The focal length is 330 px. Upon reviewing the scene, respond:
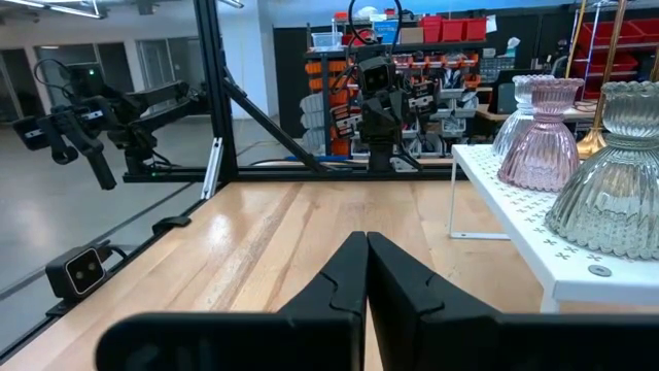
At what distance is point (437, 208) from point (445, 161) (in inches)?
10.96

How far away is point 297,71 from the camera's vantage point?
3.947 metres

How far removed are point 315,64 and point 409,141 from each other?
1.080 metres

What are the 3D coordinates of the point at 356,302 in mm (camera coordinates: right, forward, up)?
(5, 61, -21)

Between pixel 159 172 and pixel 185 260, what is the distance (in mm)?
471

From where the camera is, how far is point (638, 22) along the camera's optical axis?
3794mm

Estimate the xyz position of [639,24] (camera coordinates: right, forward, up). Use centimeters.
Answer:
(356.3, 379.4, 188.3)

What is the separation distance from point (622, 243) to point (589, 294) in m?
0.042

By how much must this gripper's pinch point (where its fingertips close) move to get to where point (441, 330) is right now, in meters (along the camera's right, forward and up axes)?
(0.006, -0.061, -0.003)

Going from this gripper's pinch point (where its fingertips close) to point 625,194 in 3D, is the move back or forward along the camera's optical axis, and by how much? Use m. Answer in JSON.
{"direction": "forward", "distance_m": 0.075}

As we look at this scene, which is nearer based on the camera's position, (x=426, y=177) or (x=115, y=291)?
(x=115, y=291)

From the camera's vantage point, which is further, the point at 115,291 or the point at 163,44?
the point at 163,44

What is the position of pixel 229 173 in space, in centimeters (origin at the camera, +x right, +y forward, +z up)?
(-24.7, 80.0, 3.3)

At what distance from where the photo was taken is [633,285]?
164mm

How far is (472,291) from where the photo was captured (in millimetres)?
377

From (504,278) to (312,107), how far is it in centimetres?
267.9

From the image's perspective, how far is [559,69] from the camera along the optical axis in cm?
277.1

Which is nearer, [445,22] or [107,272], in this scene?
[107,272]

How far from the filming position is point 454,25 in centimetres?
210.0

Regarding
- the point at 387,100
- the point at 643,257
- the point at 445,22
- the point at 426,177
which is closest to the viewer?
the point at 643,257

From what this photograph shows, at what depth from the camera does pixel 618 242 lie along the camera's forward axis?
0.185m

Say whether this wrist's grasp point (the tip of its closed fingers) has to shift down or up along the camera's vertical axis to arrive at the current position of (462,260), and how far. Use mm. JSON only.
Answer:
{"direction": "down", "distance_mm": 78}

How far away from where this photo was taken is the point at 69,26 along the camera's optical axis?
159.70 inches

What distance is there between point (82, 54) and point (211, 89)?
4713mm

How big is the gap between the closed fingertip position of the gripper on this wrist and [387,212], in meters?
0.494

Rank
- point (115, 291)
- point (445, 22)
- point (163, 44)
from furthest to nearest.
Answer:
point (163, 44) → point (445, 22) → point (115, 291)

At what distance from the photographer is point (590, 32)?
3866 millimetres
